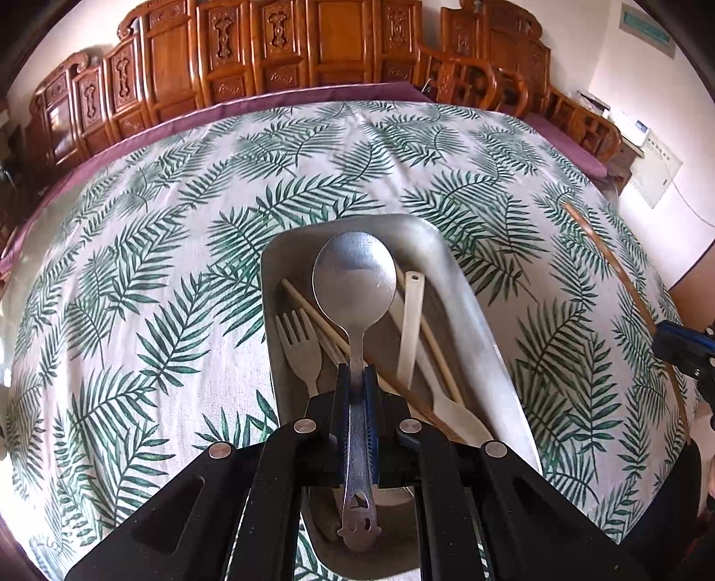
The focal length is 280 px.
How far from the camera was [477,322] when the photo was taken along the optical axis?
153 mm

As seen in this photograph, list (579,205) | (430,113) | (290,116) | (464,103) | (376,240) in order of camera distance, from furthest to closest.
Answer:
(464,103)
(430,113)
(290,116)
(579,205)
(376,240)

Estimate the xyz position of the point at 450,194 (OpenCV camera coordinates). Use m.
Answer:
(0.111, -0.131, 0.296)

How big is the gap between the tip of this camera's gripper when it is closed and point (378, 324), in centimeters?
7.7

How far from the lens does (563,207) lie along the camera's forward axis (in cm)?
31.9

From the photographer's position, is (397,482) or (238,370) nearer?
(397,482)

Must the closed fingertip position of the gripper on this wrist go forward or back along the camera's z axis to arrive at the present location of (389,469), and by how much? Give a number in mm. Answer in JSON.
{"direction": "back", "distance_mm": 64}

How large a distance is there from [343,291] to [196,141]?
465 millimetres

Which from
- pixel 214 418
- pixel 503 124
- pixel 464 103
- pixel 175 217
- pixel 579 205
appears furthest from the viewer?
pixel 464 103

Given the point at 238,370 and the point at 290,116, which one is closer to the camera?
the point at 238,370

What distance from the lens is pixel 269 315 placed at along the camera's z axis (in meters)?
0.15

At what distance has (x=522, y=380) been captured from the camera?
185 millimetres

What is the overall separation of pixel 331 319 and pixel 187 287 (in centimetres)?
16.2

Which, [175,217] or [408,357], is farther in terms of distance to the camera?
[175,217]

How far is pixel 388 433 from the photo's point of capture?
0.08 metres

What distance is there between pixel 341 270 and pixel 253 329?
9.9 centimetres

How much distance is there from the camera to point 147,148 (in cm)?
37.8

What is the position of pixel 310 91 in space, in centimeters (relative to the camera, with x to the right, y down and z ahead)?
(-17.6, -79.9, 79.4)

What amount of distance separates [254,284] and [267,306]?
0.247 feet

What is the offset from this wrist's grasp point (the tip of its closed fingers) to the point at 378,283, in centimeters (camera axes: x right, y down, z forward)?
(1.1, -4.6, 0.9)

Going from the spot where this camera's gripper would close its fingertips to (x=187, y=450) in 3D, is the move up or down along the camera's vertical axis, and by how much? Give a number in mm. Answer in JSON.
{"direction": "down", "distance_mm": 68}

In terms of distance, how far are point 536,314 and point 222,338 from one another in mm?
272

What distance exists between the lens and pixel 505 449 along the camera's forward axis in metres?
0.06

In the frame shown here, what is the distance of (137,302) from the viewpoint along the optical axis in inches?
7.98

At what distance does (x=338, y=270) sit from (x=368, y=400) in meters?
0.07

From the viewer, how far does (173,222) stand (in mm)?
257

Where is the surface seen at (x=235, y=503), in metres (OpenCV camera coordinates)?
(-0.032, 0.052, 0.053)
